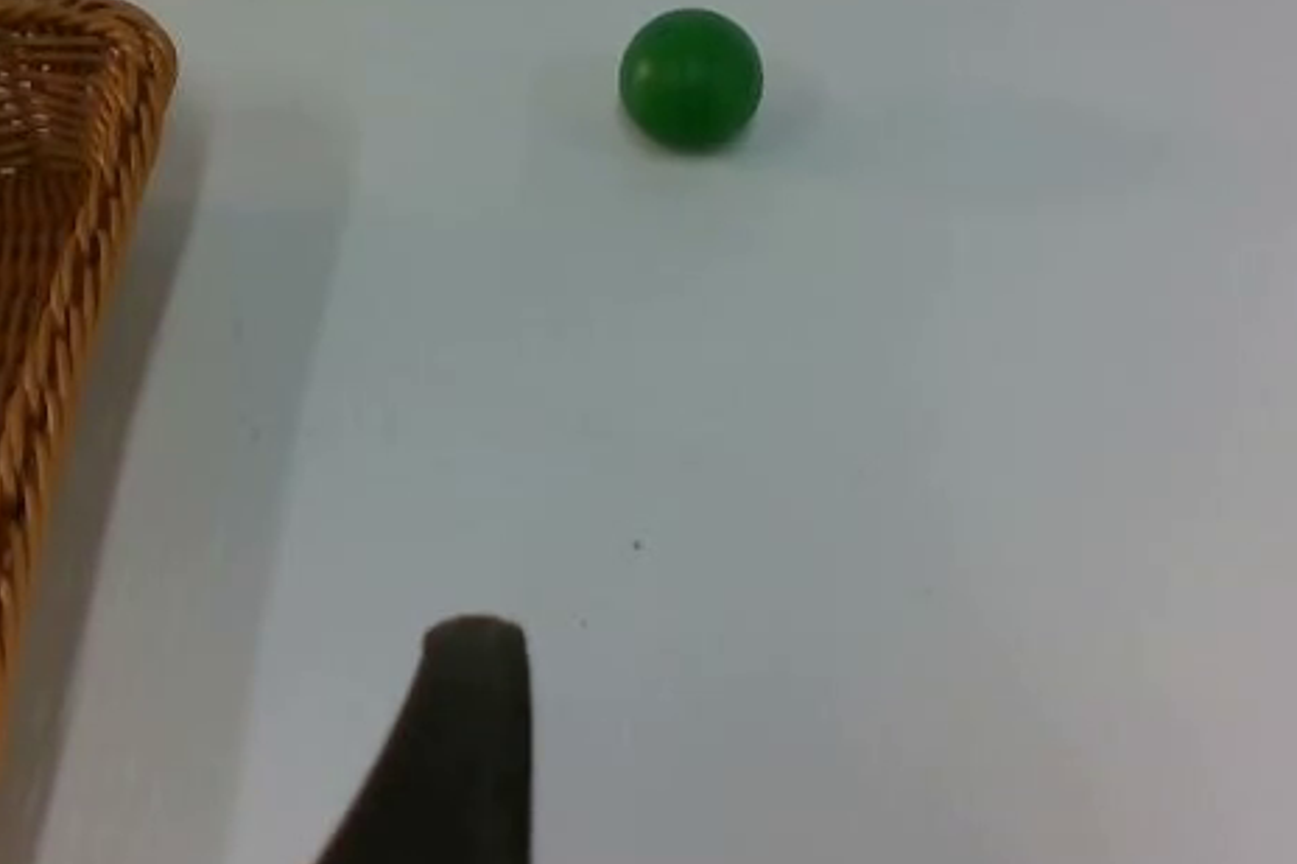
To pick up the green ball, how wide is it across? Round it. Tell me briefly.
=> Edge to edge, the green ball spans 4 cm.
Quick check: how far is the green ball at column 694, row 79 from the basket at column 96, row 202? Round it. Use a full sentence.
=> In the real scene, the green ball and the basket are separated by 18 cm, point to point.
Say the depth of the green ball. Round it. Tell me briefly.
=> The depth of the green ball is 52 cm.
